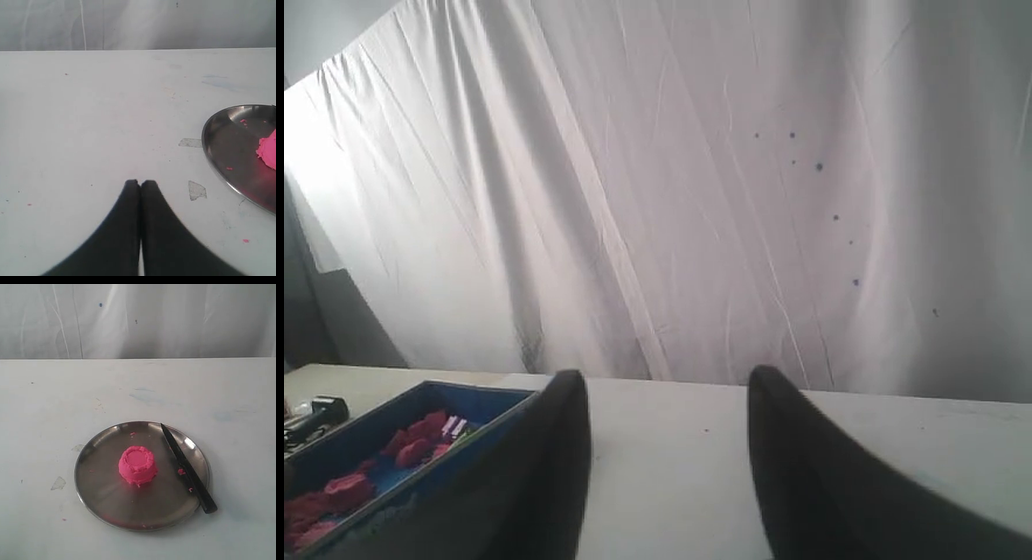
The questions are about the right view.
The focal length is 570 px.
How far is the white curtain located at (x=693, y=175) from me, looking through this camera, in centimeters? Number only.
101.7
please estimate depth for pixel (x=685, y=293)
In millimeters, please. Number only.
1076
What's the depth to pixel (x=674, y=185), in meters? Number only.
1.047
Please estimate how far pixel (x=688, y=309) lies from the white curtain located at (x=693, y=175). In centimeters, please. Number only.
25.0
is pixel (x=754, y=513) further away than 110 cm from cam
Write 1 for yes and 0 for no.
0
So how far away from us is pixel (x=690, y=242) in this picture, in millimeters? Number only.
1044
